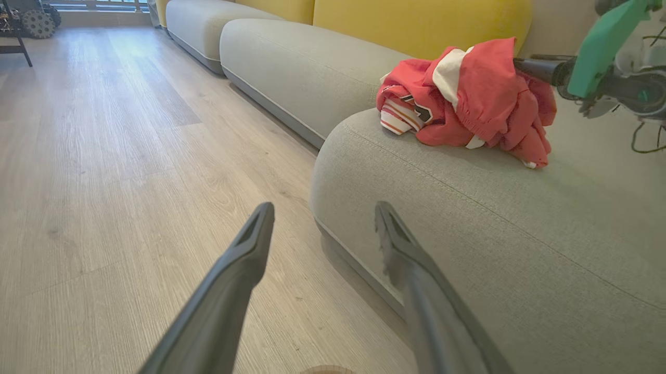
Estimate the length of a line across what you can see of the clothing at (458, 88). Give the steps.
Actual size ≈ 23.9 cm
Opposite edges: (389, 73), (556, 110)
Size in pixels = √((556 − 389)² + (110 − 73)²) = 171 px
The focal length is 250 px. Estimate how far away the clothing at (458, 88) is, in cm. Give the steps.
Depth = focal length × actual size / size in pixels = 250 × 23.9 / 171 = 34.9 cm
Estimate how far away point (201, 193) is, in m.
0.736
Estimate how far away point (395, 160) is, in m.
0.393
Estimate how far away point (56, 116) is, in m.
0.953
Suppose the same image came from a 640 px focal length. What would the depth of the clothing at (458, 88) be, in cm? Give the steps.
Depth = focal length × actual size / size in pixels = 640 × 23.9 / 171 = 89.5 cm
